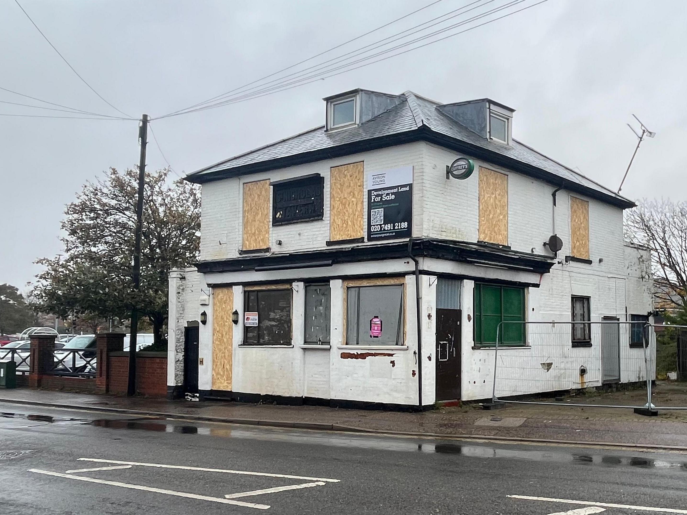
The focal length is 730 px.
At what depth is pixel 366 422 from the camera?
14782 mm

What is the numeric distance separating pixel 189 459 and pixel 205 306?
35.1 feet

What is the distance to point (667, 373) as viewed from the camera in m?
25.7

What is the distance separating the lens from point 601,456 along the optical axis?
10384mm

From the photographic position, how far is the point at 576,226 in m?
21.7

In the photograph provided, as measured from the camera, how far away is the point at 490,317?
18217 mm

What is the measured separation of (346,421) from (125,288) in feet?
42.7

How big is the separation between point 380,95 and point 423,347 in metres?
7.47

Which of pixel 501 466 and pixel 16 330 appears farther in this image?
pixel 16 330

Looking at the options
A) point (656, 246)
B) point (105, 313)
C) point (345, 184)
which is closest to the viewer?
point (345, 184)

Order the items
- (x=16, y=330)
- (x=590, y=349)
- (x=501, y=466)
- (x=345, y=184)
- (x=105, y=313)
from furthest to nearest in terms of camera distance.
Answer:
1. (x=16, y=330)
2. (x=105, y=313)
3. (x=590, y=349)
4. (x=345, y=184)
5. (x=501, y=466)

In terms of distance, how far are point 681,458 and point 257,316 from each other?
38.6 ft

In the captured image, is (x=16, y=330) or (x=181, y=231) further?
(x=16, y=330)

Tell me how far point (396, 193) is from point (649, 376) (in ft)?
22.3

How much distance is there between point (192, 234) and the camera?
3069 centimetres

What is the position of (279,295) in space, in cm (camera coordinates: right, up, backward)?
(-167, -101, -1917)

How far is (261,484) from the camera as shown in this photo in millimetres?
8230

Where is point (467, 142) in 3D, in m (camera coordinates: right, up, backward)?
(2.97, 2.76, -17.33)

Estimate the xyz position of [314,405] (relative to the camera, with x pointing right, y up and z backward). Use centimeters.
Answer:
(-70, -367, -1806)

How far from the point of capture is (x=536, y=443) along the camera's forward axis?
39.6 feet

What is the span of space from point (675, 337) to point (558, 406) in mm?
12089

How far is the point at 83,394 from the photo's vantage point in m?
23.4

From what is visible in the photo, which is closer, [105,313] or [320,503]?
[320,503]
